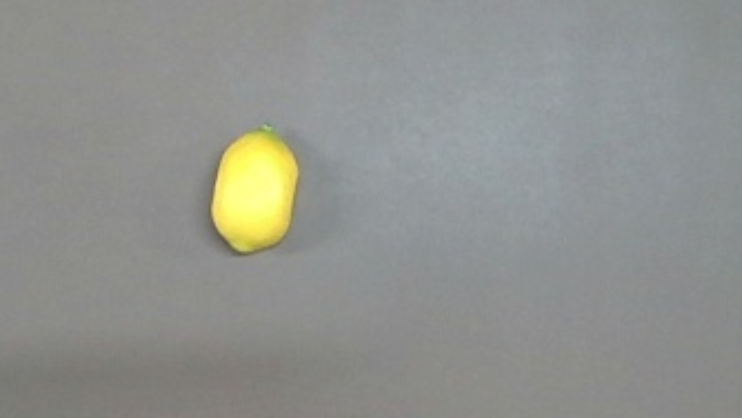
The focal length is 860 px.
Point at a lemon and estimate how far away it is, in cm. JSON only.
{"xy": [252, 203], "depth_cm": 58.9}
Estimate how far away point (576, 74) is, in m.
0.638
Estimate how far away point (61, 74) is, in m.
0.648
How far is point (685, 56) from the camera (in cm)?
63.4
